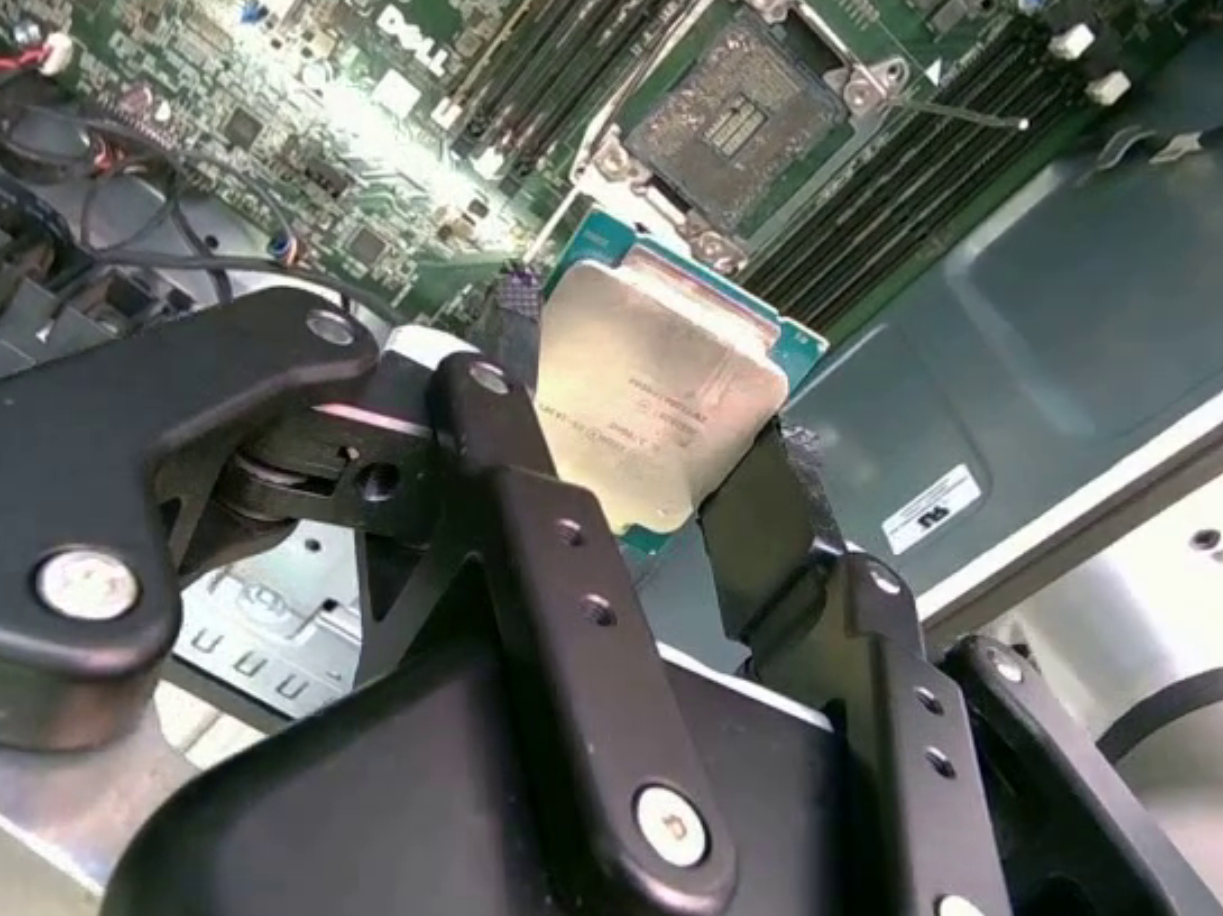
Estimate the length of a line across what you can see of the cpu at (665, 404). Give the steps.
Physical size ≈ 4.1 cm
Edge pixels: (539, 325), (744, 454)
Size in pixels = √((744 - 539)² + (454 - 325)²) = 242 px
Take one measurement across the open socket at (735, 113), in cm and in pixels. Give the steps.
Physical size ≈ 7.5 cm
Edge pixels: (662, 40), (815, 194)
Size in pixels = √((815 - 662)² + (194 - 40)²) = 217 px
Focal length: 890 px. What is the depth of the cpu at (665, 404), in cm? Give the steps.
Distance from the camera = focal length × physical size / size in pixels = 890 × 4.1 / 242 = 15.1 cm
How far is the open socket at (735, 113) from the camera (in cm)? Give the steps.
Distance from the camera = focal length × physical size / size in pixels = 890 × 7.5 / 217 = 30.8 cm
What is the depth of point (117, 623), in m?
0.06
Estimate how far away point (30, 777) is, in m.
0.06
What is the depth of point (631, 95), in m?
0.30
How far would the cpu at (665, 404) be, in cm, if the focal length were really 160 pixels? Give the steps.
Distance from the camera = focal length × physical size / size in pixels = 160 × 4.1 / 242 = 2.7 cm
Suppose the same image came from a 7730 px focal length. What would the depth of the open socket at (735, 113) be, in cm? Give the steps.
Distance from the camera = focal length × physical size / size in pixels = 7730 × 7.5 / 217 = 267.2 cm
